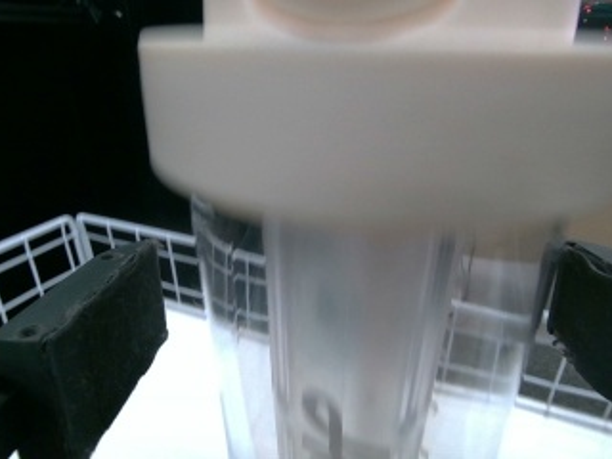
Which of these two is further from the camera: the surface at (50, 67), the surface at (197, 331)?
the surface at (50, 67)
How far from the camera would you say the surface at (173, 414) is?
203 mm
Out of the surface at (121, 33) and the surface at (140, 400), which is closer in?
the surface at (140, 400)
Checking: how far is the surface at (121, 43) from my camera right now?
1182 mm
